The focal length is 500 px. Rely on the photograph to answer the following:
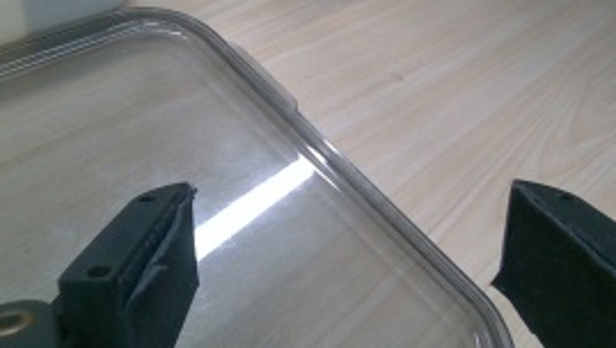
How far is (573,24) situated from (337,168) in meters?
0.231

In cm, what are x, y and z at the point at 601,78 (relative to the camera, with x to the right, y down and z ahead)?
(17.6, -5.7, 29.9)

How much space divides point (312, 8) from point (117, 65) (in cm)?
10.7

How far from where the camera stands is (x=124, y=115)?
0.593ft

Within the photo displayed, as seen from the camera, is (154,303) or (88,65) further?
(88,65)

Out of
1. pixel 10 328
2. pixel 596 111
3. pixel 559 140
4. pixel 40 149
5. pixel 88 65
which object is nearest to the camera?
pixel 10 328

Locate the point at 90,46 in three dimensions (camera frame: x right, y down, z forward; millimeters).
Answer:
(-85, -50, 193)

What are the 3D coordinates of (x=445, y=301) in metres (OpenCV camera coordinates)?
(0.049, 0.045, 0.176)

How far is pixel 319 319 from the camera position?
15.8 cm

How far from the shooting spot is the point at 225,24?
0.228 meters

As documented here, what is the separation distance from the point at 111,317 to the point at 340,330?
0.341 ft

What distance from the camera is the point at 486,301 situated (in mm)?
180

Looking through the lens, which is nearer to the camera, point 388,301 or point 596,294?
point 596,294

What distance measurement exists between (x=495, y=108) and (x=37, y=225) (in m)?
0.210

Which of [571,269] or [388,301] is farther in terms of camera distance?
[388,301]

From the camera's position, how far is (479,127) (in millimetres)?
240

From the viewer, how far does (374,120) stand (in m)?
0.221

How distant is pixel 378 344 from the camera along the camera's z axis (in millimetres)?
159

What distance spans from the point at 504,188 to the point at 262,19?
0.136 m

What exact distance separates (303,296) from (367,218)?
4.2cm

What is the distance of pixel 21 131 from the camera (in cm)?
16.5

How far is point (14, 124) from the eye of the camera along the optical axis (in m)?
0.165

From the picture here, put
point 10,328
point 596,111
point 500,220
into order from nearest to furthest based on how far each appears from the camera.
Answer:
point 10,328 → point 500,220 → point 596,111
